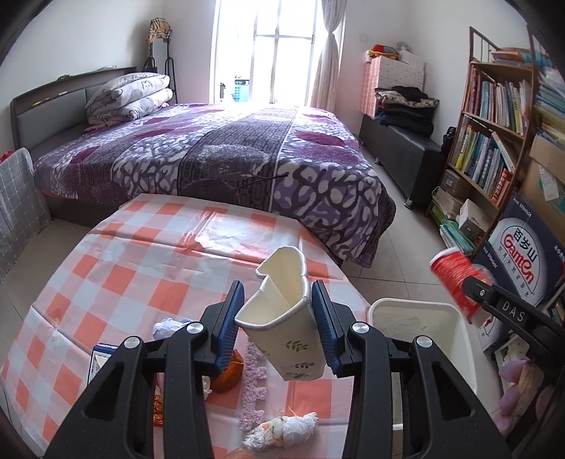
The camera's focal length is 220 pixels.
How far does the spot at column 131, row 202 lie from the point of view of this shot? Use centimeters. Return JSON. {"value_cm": 49.2}
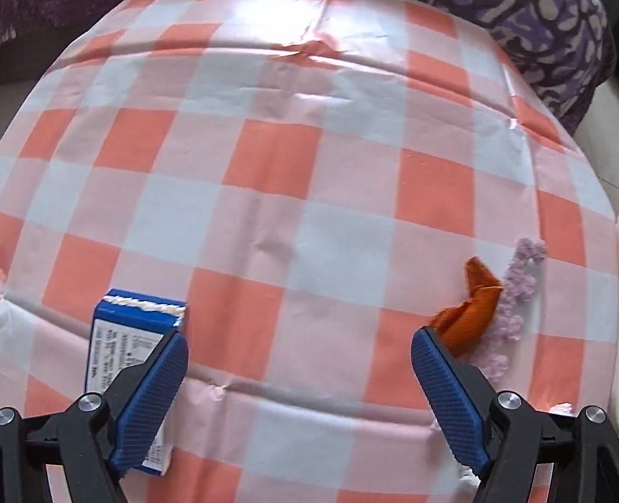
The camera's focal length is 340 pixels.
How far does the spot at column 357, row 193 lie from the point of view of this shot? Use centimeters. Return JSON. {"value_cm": 20.6}
